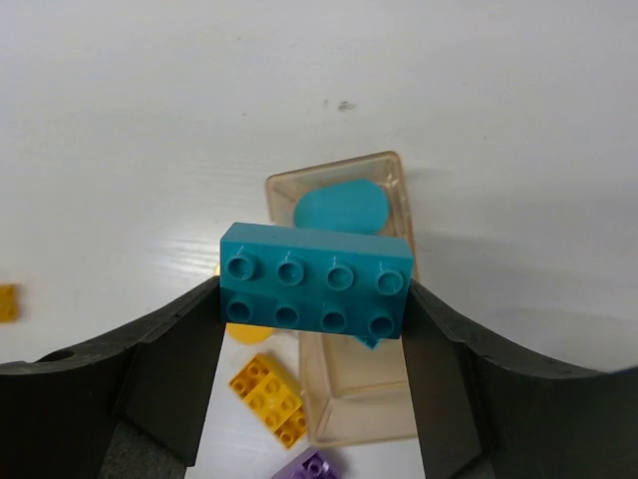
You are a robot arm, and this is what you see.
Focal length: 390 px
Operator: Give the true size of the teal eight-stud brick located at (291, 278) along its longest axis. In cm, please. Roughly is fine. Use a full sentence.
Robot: Measured end to end, the teal eight-stud brick located at (291, 278) is approximately 6 centimetres.
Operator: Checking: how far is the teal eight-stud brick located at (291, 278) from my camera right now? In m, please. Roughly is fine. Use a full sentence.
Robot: The teal eight-stud brick located at (291, 278) lies at roughly 0.13 metres from the camera.
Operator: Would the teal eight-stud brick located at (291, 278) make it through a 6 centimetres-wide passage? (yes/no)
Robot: yes
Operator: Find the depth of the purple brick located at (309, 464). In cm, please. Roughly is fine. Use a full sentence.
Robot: The distance between the lens and the purple brick located at (309, 464) is 26 centimetres.
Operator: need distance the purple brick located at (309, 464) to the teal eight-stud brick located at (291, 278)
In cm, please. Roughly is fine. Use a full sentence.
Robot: The distance of the purple brick located at (309, 464) from the teal eight-stud brick located at (291, 278) is about 19 centimetres.
